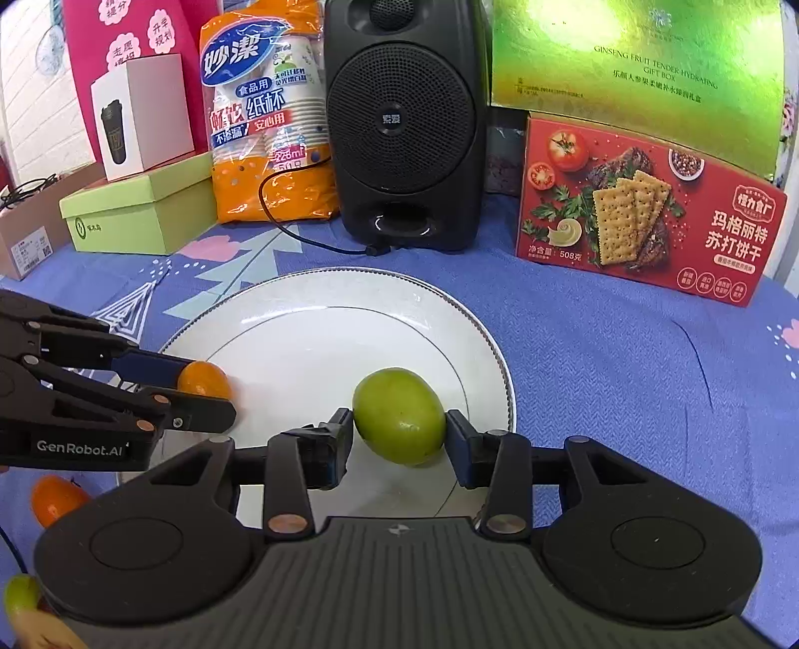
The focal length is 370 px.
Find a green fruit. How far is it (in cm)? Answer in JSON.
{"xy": [398, 422], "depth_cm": 12.5}
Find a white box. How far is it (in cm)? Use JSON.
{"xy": [142, 115], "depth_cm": 30.1}
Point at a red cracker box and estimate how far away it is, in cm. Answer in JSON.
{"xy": [649, 214], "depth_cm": 21.3}
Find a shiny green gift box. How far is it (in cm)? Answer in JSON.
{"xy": [638, 80], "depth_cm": 19.5}
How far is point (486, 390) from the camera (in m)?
0.16
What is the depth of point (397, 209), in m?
0.29
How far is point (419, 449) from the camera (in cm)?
12.4
